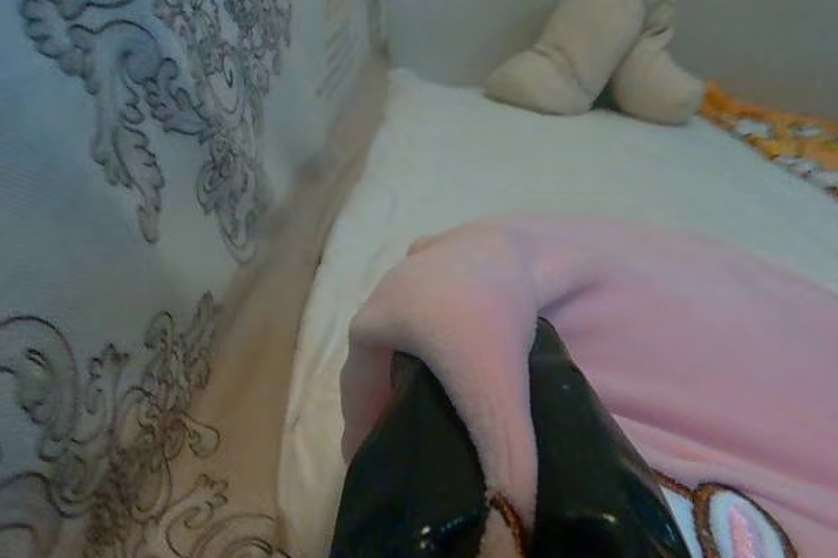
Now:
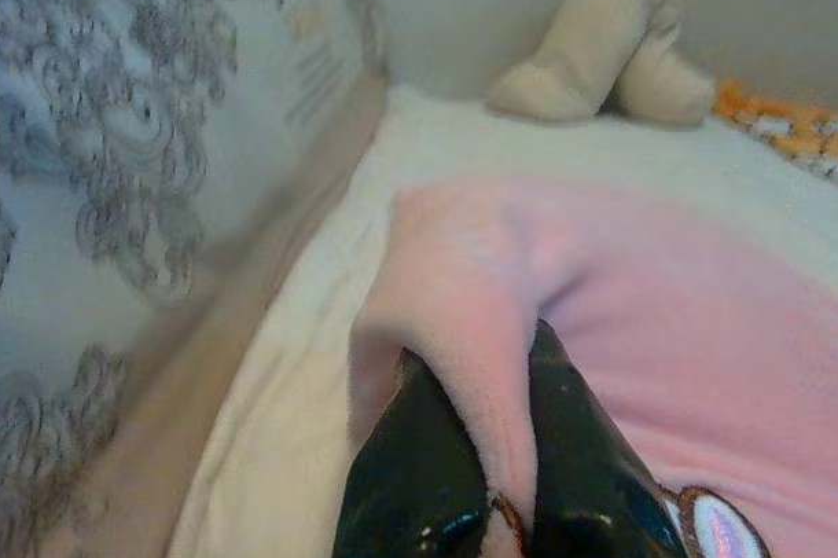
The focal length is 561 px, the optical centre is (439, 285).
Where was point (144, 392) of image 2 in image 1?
[230, 341]
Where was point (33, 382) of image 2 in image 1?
[170, 320]
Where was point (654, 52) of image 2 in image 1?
[648, 52]
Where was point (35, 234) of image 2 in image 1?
[173, 186]
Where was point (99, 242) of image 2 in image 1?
[210, 199]
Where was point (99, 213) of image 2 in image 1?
[214, 172]
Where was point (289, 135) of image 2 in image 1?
[321, 110]
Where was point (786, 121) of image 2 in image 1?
[764, 124]
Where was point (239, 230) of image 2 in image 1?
[289, 198]
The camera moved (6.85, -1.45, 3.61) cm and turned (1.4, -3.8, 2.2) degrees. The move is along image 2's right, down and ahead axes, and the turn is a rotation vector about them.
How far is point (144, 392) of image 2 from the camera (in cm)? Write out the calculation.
In image 1: (230, 341)
Lens distortion: small
Corrected for the turn = (230, 341) rotated by (-1.4, 3.8, -2.2) degrees = (273, 361)
Disparity in x = 273 - 144 = 129 px
Pixels from centre = 273 - 439 = -166 px
Depth = (focal length * move right - pixels from centre * move ahead) / disparity = (561 * 6.85 - (-166) * 3.61) / 129 = (3842.85 - (-599.26)) / 129 = 4442.11 / 129 = 34.4 cm
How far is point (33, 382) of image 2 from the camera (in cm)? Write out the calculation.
In image 1: (170, 320)
Lens distortion: small
Corrected for the turn = (170, 320) rotated by (-1.4, 3.8, -2.2) degrees = (216, 342)
Disparity in x = 216 - 33 = 183 px
Pixels from centre = 216 - 439 = -223 px
Depth = (focal length * move right - pixels from centre * move ahead) / disparity = (561 * 6.85 - (-223) * 3.61) / 183 = (3842.85 - (-805.03)) / 183 = 4647.88 / 183 = 25.4 cm
